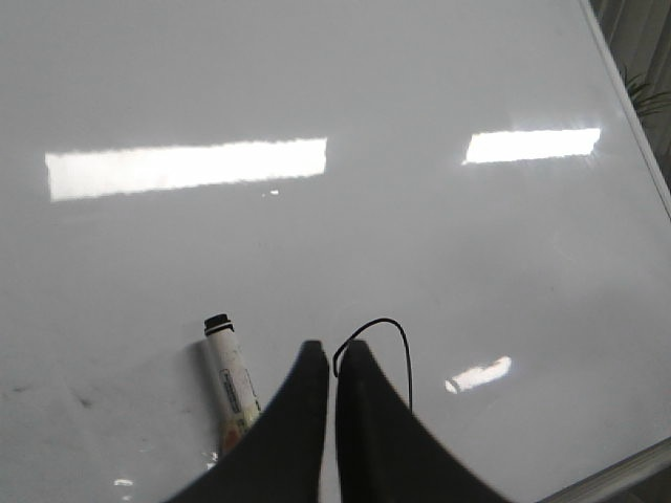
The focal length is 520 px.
Looking at this photo, would you say the surface at (404, 236) is nearer to the camera than the surface at (181, 220)? no
Range to the surface at (303, 16)? Roughly 41.9 cm.
How much farther away does the surface at (277, 367) sit than the surface at (255, 431)? Estimated 23.8 cm.
Tell me the distance from the viewpoint to the surface at (101, 217). It's roughly 29.5 cm from the lens.
The surface at (181, 220) to the surface at (277, 367), how far? Roughly 10.7 cm in a straight line.
How distant is the surface at (277, 181) from the surface at (404, 236)? It's about 10.6 cm.
What's the depth to the surface at (277, 181)? I'd estimate 35.8 cm.
So how far is the surface at (303, 16) from the surface at (255, 431)? Looks like 39.9 cm.
